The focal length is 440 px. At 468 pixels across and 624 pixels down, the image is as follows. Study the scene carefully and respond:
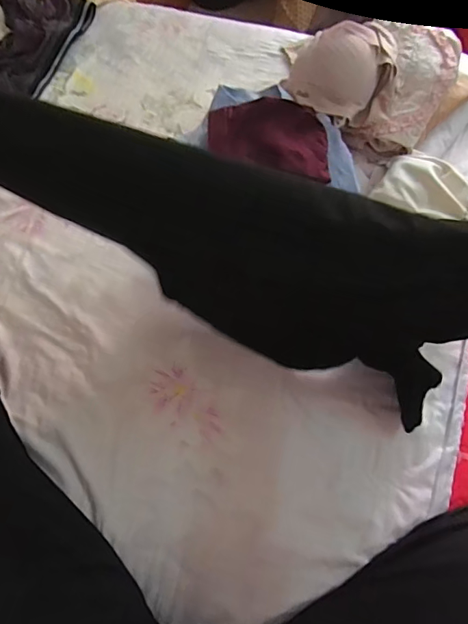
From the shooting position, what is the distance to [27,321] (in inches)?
23.96

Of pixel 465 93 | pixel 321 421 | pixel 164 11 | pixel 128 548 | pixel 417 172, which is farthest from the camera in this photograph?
pixel 164 11

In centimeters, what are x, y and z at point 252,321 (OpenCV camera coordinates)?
(2.5, 1.3, 59.9)

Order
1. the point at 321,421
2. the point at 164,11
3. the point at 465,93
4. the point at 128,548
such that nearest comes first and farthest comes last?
the point at 128,548, the point at 321,421, the point at 465,93, the point at 164,11

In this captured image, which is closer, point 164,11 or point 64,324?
point 64,324

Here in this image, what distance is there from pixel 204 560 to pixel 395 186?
1.886ft

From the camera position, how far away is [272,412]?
1.907ft

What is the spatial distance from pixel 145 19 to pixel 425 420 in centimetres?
88.7

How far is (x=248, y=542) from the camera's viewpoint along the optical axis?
531 millimetres

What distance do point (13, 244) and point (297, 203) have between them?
0.43 metres

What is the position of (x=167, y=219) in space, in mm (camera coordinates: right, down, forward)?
(-84, -118, 565)

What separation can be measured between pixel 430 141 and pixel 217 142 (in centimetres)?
37.3

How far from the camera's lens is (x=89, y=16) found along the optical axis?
85.3cm

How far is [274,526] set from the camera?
53.9 centimetres

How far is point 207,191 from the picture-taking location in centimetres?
55.6

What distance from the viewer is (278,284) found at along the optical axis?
583mm

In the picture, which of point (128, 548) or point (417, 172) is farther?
point (417, 172)

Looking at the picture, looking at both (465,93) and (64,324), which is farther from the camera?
(465,93)

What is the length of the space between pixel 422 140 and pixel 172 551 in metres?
0.72

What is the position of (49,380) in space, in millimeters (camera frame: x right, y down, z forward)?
(-241, 89, 579)

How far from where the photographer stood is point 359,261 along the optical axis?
0.54 meters

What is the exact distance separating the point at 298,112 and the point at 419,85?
0.21 meters

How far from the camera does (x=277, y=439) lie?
0.57 metres
